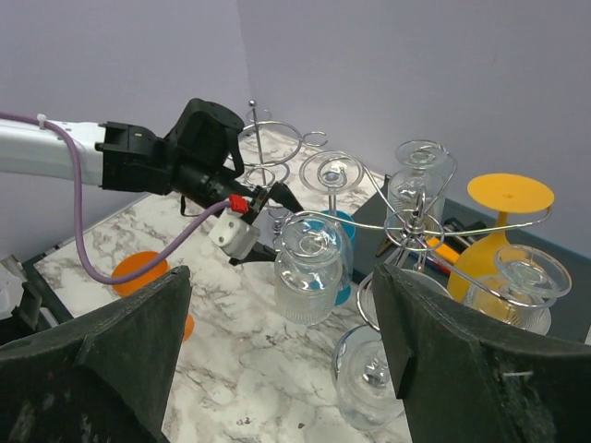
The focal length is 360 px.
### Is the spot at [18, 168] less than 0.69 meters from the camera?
Yep.

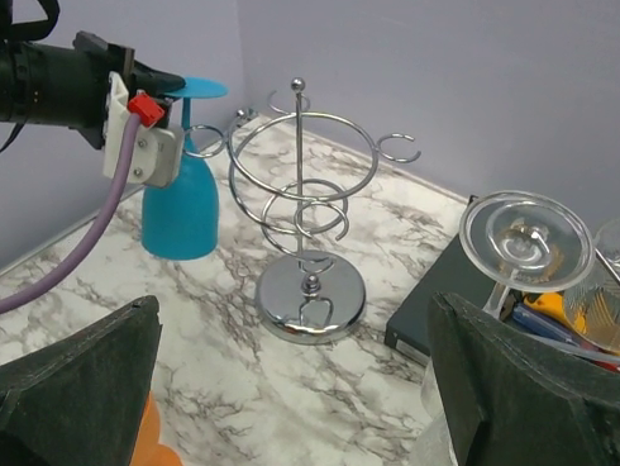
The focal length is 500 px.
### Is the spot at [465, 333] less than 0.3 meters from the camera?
Yep.

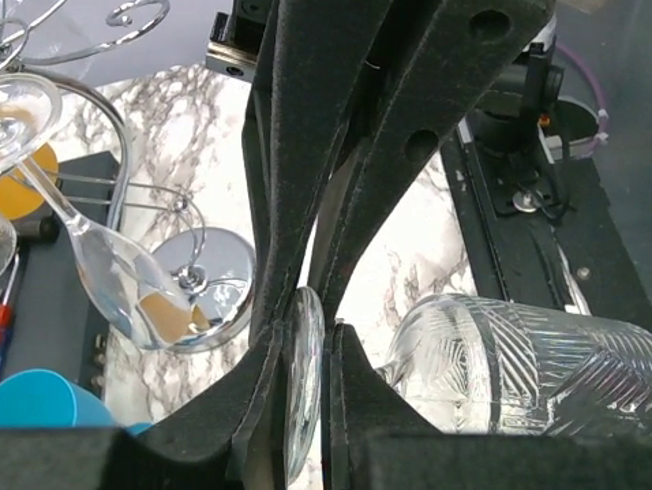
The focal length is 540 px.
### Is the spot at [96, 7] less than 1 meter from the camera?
Yep.

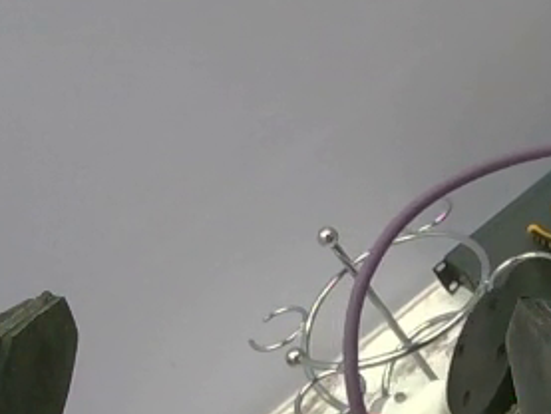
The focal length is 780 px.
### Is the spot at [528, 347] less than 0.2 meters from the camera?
Yep.

